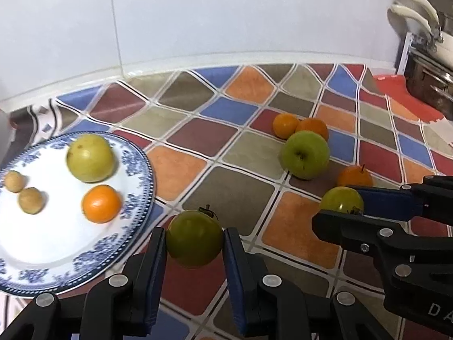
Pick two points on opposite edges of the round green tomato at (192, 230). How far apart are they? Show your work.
Actual size ~ 2.8 cm
Edge pixels: (187, 210), (201, 266)
Apparent size = sqrt((201 - 187)**2 + (266 - 210)**2) = 58 px
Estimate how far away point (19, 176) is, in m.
0.234
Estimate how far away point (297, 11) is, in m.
0.360
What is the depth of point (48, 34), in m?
0.283
